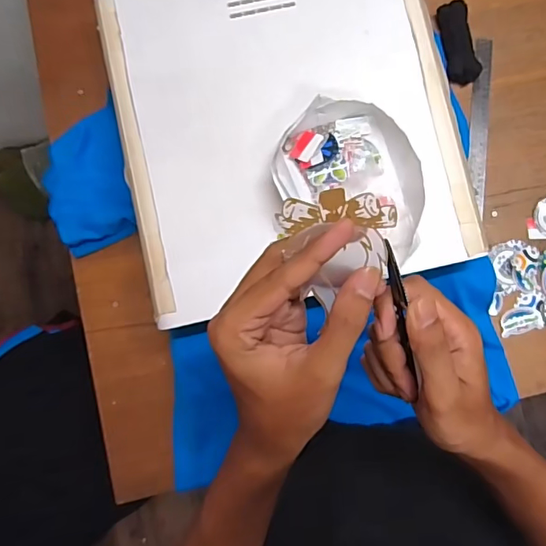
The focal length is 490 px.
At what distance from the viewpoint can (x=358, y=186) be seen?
1.817ft

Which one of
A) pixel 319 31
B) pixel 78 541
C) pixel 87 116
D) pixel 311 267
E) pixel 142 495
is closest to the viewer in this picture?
pixel 311 267

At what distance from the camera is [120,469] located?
2.384 feet

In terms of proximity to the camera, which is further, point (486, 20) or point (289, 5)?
point (486, 20)

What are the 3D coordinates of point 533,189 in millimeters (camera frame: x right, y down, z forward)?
(405, -130, 708)

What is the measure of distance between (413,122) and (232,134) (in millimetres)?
222

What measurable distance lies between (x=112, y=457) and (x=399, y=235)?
0.511 meters

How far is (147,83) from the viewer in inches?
24.43

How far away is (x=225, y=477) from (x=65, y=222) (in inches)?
22.27

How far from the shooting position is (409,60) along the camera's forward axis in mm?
582

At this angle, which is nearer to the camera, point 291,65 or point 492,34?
point 291,65

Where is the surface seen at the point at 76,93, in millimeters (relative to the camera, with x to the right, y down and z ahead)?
(-302, -284, 818)

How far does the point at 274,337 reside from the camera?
306 millimetres

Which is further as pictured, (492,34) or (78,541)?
(78,541)

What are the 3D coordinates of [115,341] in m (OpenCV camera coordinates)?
(-0.224, 0.100, 0.751)

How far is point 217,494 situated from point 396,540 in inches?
7.24

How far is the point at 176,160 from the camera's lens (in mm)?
612

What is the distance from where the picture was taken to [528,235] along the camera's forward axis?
2.325 feet

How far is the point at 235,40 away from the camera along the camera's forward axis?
61.8cm

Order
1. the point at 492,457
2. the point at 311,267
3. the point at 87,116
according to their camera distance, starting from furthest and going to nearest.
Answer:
the point at 87,116 → the point at 492,457 → the point at 311,267

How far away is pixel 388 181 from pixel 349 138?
0.225 feet

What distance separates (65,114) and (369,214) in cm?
69.6

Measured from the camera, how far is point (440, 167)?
56.6cm
